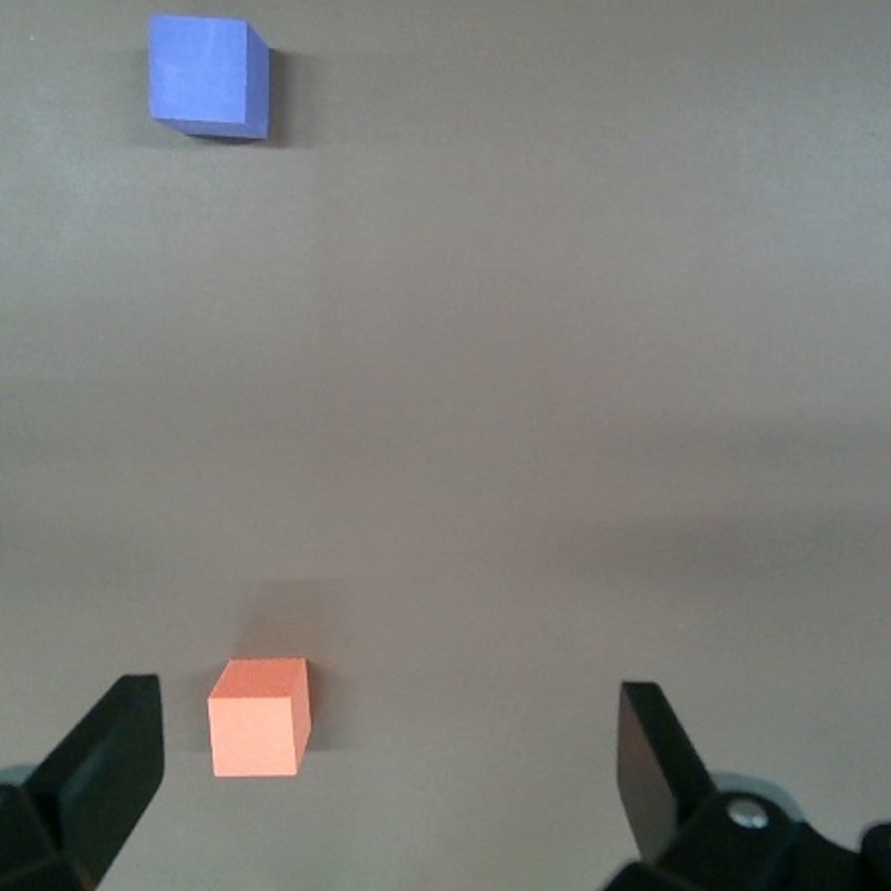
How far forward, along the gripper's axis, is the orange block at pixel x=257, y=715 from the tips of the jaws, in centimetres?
Roughly 37.0 centimetres

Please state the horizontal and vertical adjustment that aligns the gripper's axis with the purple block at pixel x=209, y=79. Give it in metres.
0.132 metres left and 0.226 metres up

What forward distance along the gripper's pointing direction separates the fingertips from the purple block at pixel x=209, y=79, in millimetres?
Roughly 337 millimetres

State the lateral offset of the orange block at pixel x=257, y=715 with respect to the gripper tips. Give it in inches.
4.8 inches left

